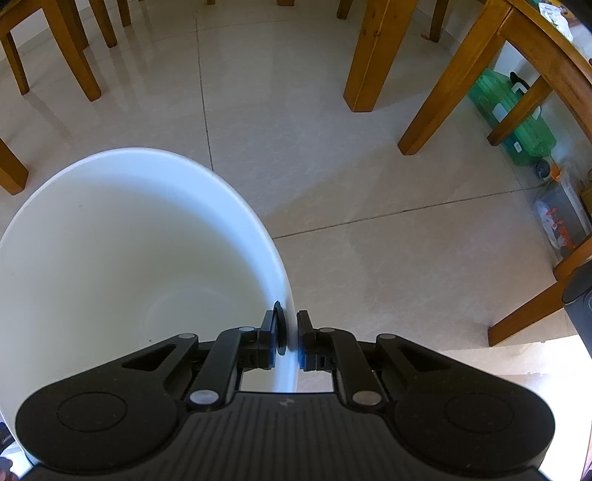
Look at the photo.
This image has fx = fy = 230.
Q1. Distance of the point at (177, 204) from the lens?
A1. 15.8 cm

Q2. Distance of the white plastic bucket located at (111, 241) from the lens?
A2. 17.4 cm

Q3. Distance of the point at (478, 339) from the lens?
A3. 38.0 cm

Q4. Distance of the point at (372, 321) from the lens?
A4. 38.4 cm

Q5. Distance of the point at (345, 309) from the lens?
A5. 38.8 cm

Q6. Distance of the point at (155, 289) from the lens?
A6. 21.7 cm

